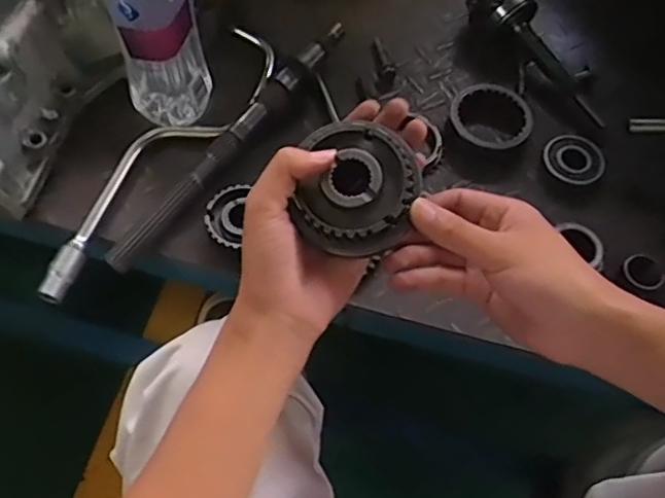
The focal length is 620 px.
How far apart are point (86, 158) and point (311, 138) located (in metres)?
0.23

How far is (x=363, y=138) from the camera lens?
370mm

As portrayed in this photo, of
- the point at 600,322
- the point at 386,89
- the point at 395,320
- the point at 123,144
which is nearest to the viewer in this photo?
the point at 600,322

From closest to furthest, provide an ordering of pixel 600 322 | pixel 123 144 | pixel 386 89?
pixel 600 322
pixel 123 144
pixel 386 89

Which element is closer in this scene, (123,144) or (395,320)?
(395,320)

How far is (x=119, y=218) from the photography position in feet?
1.61

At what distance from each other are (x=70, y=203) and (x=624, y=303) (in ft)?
1.31

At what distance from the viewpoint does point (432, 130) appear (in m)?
0.54

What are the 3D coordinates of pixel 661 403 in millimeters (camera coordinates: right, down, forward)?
(185, 87, 350)

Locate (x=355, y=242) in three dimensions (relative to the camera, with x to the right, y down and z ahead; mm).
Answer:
(13, -4, 361)

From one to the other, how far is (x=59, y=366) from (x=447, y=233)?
0.81 m

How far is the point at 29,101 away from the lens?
1.578 feet

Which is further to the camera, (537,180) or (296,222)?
(537,180)

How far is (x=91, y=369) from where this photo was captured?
3.105 ft

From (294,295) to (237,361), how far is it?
0.171 ft

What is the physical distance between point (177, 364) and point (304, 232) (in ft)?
0.43

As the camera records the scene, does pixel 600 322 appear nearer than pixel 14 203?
Yes

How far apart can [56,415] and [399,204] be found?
853mm

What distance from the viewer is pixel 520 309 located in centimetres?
35.4

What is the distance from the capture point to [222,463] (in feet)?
1.20

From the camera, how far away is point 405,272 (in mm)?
390

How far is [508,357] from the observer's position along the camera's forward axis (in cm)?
45.7

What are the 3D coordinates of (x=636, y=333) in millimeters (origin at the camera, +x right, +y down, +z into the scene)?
(163, 46, 333)
